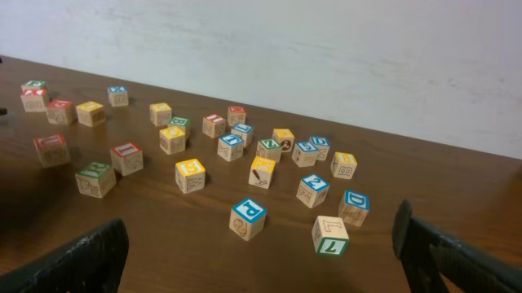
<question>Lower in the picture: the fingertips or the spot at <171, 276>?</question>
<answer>the spot at <171, 276></answer>
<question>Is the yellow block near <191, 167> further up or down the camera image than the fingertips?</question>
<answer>up</answer>
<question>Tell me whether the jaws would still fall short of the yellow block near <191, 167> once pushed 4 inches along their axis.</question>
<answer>yes</answer>
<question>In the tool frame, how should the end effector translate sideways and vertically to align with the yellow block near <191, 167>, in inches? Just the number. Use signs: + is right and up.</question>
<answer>[-3.5, -3.9]</answer>
